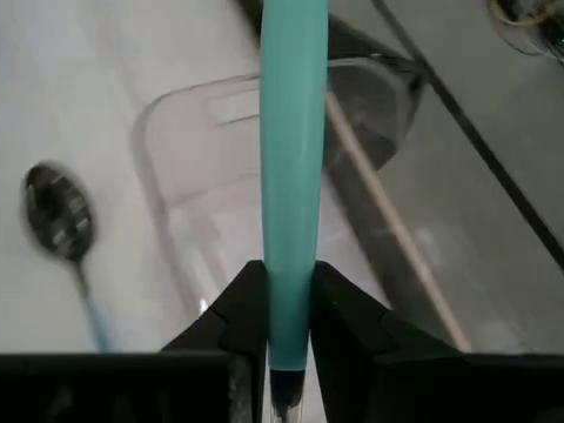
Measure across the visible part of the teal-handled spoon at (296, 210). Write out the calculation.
True size ≈ 1.4 cm
Edges: (263, 210), (319, 211)
Size in pixels = sqrt((319 - 263)^2 + (211 - 210)^2) = 56 px
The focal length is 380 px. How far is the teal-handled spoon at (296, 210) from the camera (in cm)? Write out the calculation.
Depth = focal length * true size / size in pixels = 380 * 1.4 / 56 = 9.5 cm
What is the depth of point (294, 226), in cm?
9.2
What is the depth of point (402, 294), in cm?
29.5
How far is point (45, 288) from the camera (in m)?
0.25
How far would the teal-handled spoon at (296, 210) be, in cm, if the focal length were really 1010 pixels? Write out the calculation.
Depth = focal length * true size / size in pixels = 1010 * 1.4 / 56 = 25.2 cm
